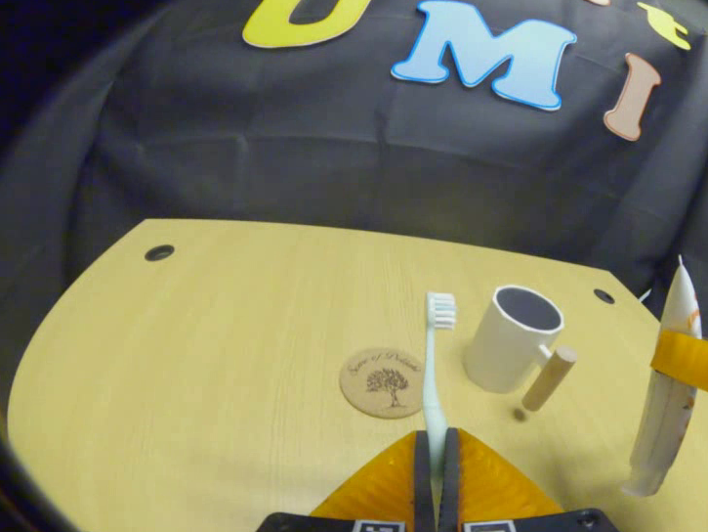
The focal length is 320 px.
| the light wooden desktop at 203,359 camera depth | 13.0 inches |
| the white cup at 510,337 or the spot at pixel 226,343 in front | the white cup at 510,337 |
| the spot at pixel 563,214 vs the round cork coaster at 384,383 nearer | the round cork coaster at 384,383 |
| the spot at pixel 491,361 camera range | 11.8 inches |
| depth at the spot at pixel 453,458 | 3.9 inches |
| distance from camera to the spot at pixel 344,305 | 17.8 inches |
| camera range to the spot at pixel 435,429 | 5.0 inches |
